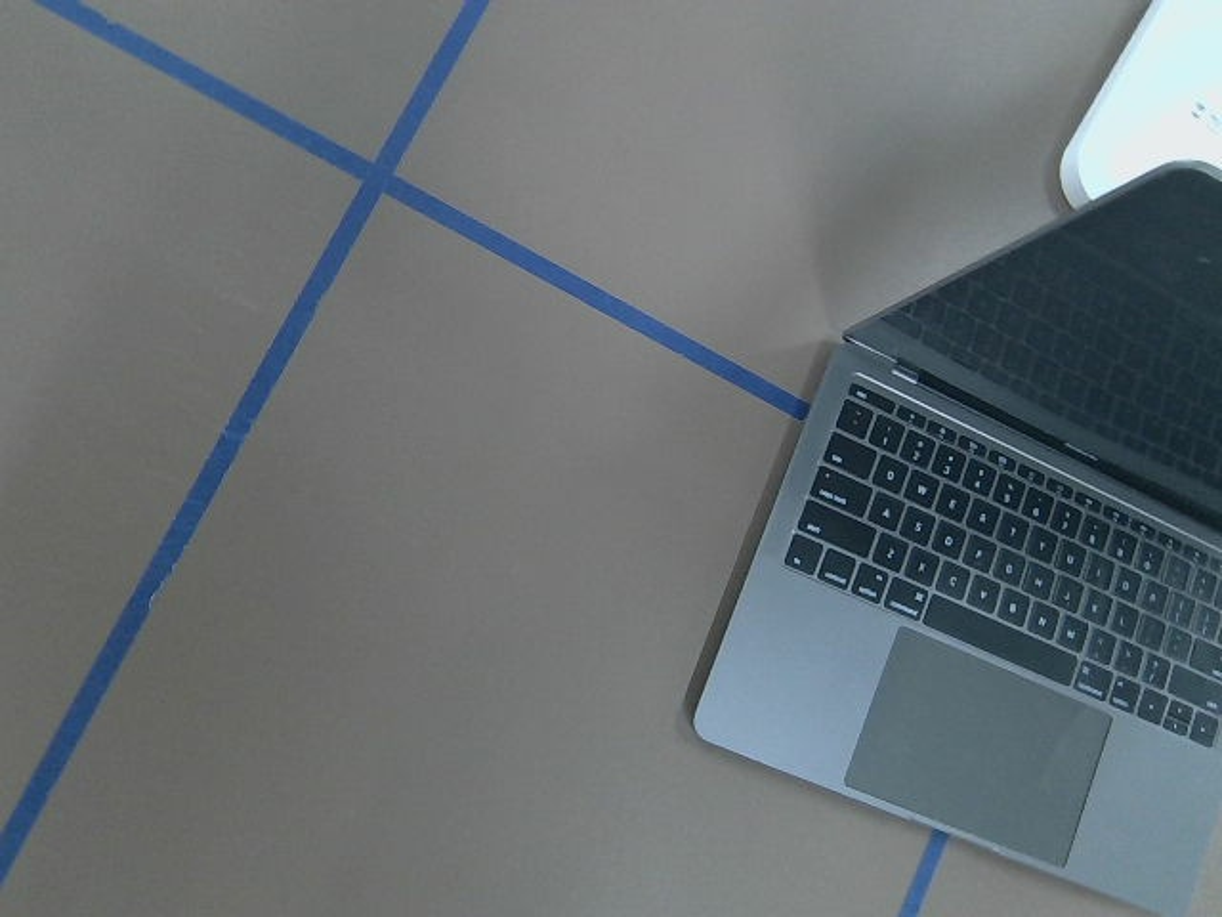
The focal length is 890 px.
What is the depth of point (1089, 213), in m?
0.292
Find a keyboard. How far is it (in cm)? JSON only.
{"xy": [930, 524], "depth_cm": 46.2}
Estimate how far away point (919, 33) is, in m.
0.484
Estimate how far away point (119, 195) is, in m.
0.395
